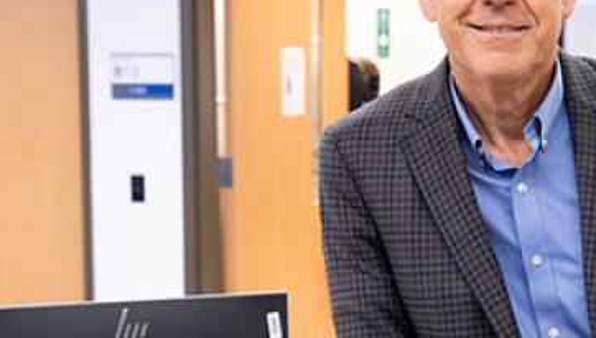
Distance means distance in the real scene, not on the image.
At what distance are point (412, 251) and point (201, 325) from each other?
2.16 feet

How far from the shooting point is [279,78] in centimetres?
554

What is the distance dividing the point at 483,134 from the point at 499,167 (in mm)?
56

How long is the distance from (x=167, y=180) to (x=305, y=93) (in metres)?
0.85

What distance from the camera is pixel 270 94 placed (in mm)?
5493

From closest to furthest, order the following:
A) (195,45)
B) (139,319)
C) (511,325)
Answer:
(511,325) → (139,319) → (195,45)

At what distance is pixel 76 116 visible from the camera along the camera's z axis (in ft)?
17.7

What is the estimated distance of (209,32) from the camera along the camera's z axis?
204 inches

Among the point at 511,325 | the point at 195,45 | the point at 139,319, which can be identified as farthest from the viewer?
the point at 195,45

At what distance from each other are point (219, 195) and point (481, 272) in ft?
12.8

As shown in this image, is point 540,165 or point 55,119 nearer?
point 540,165

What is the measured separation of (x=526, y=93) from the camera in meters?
1.54

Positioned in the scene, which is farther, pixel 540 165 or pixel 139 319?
pixel 139 319

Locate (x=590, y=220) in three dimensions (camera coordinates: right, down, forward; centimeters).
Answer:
(31, 5, 148)

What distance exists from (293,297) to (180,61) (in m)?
1.19

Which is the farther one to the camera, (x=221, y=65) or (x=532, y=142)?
(x=221, y=65)

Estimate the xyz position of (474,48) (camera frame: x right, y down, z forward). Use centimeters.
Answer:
(19, -13, 151)

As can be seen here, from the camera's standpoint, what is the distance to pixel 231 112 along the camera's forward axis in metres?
5.26

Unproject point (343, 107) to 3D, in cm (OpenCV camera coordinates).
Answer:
(20, -27, 604)

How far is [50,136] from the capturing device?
17.8ft

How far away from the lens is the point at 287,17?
5573mm

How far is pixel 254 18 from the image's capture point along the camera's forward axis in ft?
17.6

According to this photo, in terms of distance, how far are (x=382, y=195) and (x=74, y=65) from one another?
398 cm
